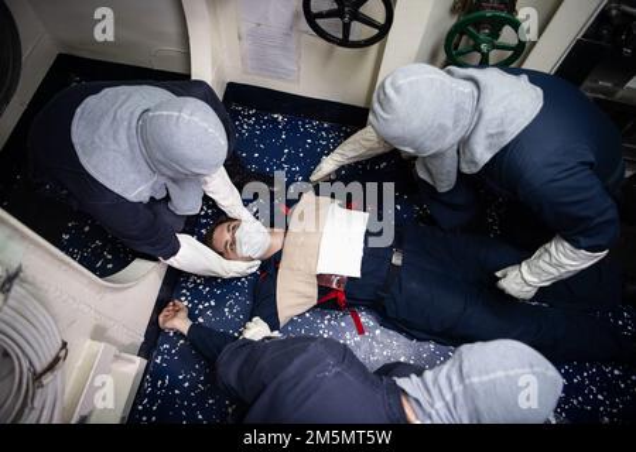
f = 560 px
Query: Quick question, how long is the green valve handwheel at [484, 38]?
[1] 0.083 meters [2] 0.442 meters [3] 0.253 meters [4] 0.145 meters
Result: [3]
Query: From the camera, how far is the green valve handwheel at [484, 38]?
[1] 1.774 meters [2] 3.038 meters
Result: [1]
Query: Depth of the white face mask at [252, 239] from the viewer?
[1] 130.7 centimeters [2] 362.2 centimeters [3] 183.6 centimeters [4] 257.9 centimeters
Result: [3]
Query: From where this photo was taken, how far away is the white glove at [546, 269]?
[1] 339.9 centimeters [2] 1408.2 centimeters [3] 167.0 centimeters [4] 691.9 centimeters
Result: [3]
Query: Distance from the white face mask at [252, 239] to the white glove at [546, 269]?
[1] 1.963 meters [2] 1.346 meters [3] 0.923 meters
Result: [3]
